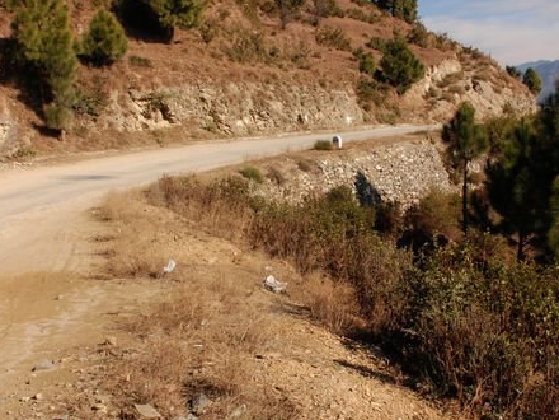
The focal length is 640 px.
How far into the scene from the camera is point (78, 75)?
2356 cm

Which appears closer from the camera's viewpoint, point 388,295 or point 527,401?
point 527,401

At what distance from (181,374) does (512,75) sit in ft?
177

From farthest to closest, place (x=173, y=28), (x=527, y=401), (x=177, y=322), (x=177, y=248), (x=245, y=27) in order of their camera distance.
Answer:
1. (x=245, y=27)
2. (x=173, y=28)
3. (x=177, y=248)
4. (x=177, y=322)
5. (x=527, y=401)

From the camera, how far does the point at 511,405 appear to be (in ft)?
16.1

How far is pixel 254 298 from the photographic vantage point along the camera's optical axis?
748cm

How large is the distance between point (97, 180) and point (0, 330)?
32.5 ft

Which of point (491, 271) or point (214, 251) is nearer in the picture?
point (491, 271)

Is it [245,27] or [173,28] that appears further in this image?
[245,27]

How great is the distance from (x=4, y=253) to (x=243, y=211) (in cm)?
460

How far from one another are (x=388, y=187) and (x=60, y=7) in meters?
13.8

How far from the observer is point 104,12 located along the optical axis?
24.7 metres

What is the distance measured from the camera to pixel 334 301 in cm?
760

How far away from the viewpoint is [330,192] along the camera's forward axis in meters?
21.6

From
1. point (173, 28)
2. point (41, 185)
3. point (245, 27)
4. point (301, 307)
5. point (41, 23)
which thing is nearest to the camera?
point (301, 307)

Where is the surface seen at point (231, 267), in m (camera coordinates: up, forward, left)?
(-0.80, 8.93, 0.65)

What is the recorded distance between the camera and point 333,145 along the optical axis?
2492 centimetres

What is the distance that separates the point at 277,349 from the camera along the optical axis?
586 cm

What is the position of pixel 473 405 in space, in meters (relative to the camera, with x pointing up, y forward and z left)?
(-1.56, 5.06, -1.56)

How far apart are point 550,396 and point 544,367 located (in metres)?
0.67

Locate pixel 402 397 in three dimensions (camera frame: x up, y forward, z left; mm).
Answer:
(-1527, 5168, -1003)

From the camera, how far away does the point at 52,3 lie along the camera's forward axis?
21919mm

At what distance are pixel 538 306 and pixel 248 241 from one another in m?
5.78
